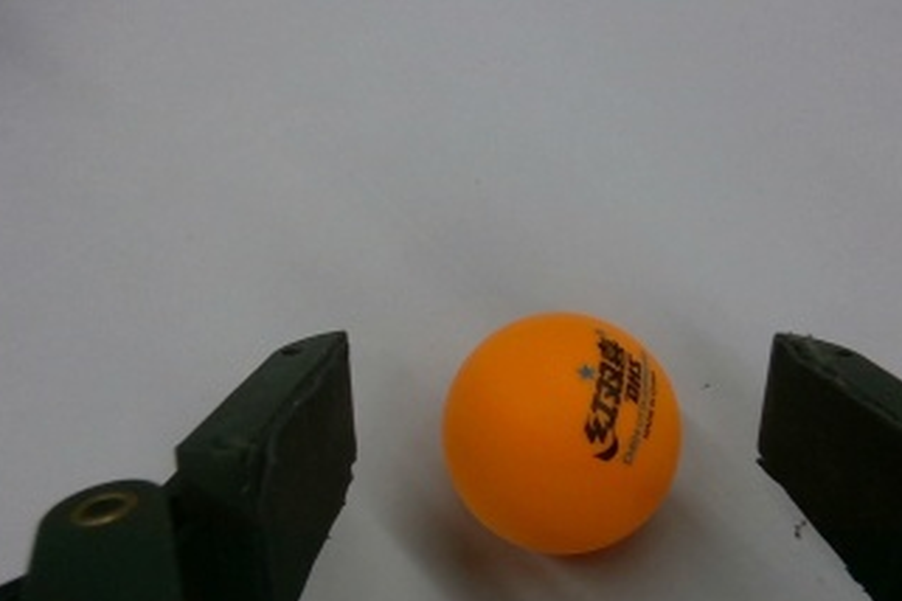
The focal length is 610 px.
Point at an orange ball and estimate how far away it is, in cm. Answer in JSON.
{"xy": [560, 431], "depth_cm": 8.6}
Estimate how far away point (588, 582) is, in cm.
11.5
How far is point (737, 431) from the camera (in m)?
0.13
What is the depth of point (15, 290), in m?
0.14
